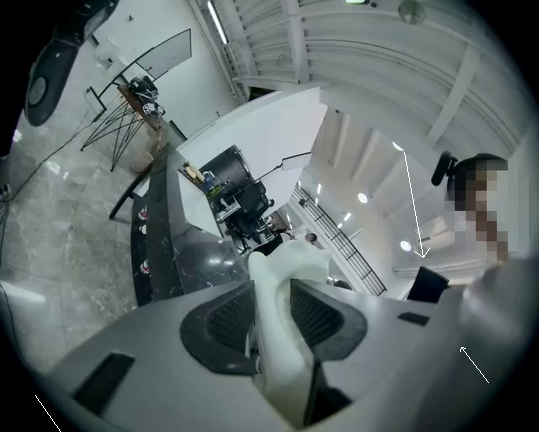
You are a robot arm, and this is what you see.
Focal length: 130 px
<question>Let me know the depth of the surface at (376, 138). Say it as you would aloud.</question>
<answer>Three hundred sixty-eight centimetres.</answer>
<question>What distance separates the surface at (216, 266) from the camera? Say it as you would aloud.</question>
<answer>Forty-eight centimetres.</answer>
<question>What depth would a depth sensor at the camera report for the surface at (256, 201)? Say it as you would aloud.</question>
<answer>Two hundred fifty-one centimetres.</answer>
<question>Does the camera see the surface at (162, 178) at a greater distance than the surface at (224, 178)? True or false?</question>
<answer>False.</answer>
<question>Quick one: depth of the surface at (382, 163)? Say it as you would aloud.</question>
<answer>Four hundred seven centimetres.</answer>
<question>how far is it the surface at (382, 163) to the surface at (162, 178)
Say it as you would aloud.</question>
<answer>Six hundred sixty-two centimetres.</answer>
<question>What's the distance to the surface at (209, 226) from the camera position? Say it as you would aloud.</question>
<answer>Sixty-seven centimetres.</answer>
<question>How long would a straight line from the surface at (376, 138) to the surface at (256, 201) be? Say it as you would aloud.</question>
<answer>Five hundred thirty-five centimetres.</answer>
